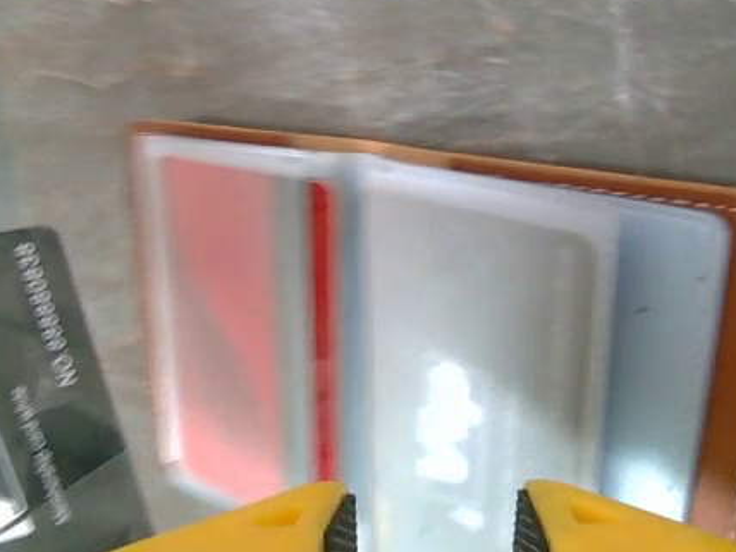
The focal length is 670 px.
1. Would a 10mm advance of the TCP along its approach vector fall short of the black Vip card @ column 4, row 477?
yes
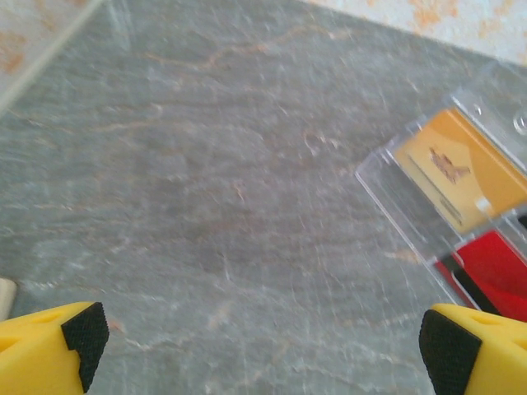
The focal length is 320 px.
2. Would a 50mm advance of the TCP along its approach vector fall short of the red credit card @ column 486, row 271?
yes
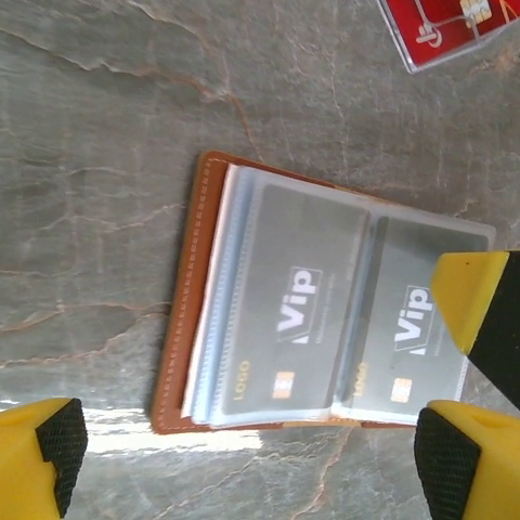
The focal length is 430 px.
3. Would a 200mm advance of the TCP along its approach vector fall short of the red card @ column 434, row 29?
no
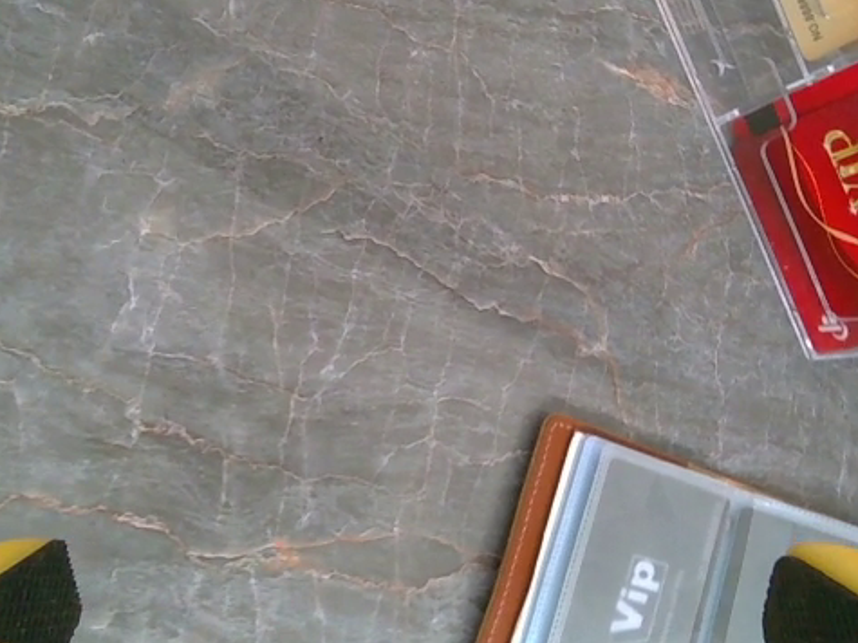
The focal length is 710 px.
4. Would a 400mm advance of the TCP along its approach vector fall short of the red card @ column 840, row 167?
no
